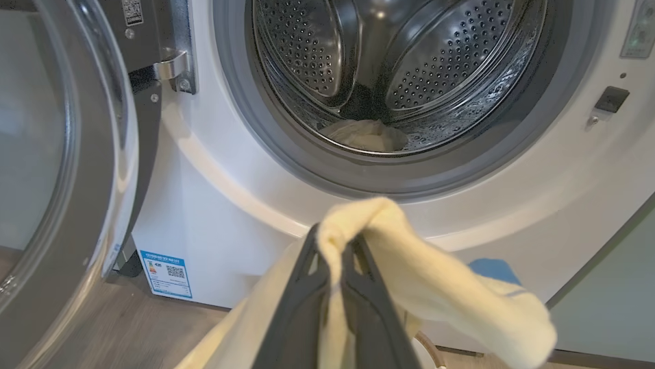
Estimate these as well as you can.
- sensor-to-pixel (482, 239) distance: 400 millimeters
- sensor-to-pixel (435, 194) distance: 391 millimeters
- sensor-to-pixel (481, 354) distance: 598 millimeters
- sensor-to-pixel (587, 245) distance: 385 millimeters
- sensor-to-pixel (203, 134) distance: 375 millimeters
